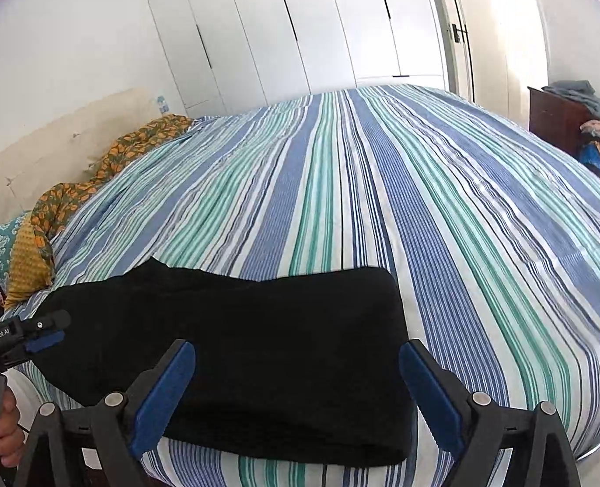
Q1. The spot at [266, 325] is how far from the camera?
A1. 23.8 centimeters

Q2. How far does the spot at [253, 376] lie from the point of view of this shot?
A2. 19.6 centimeters

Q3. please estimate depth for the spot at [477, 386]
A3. 15.0 centimeters

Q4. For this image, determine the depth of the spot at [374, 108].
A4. 89.4 centimeters

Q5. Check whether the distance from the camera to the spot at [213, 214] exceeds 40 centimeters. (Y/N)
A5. Y

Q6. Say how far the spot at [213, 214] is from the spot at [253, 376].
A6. 36.7 centimeters

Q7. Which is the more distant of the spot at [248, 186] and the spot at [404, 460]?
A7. the spot at [248, 186]

